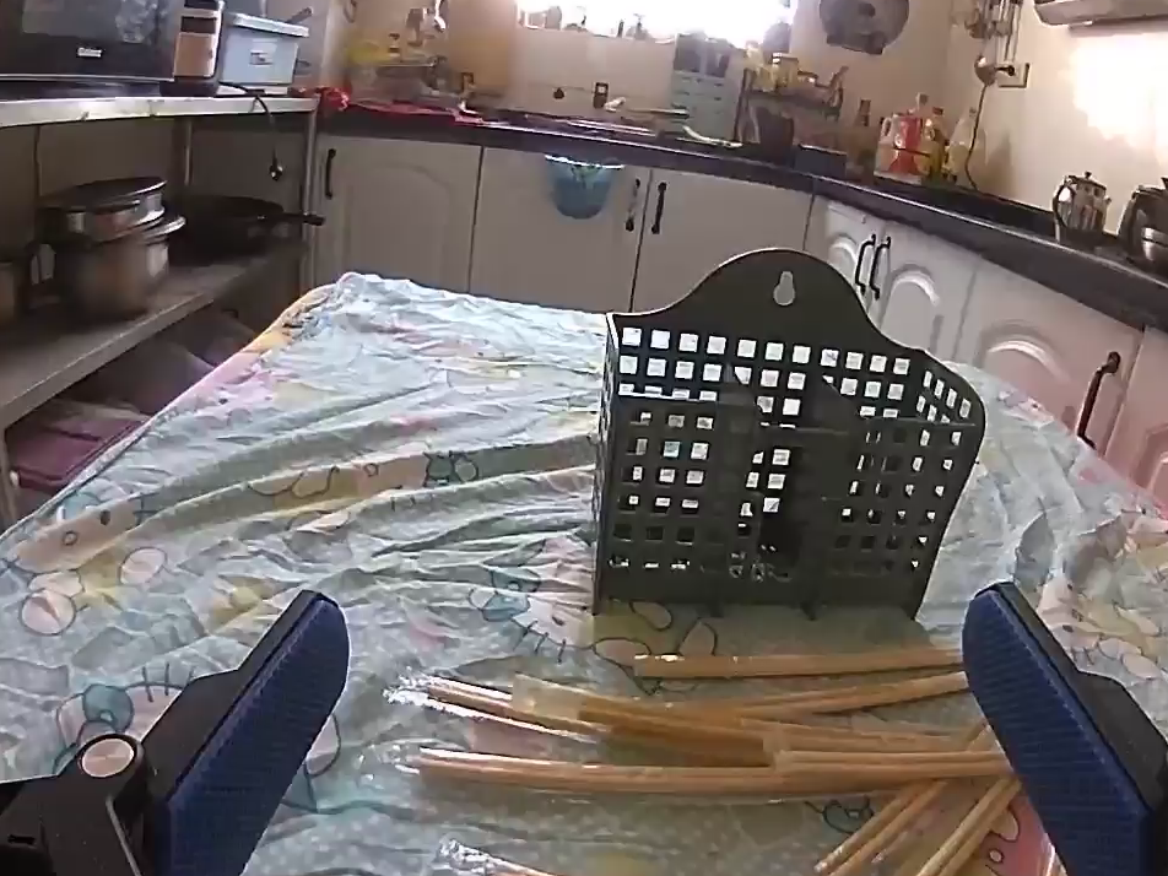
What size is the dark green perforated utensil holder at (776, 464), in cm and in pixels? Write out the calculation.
True size: about 17.6 cm
Edges: (787, 605), (793, 253)
Apparent size = sqrt((793 - 787)^2 + (605 - 253)^2) = 352 px
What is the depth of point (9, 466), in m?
0.682
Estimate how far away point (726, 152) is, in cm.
196.3
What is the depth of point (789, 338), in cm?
38.3
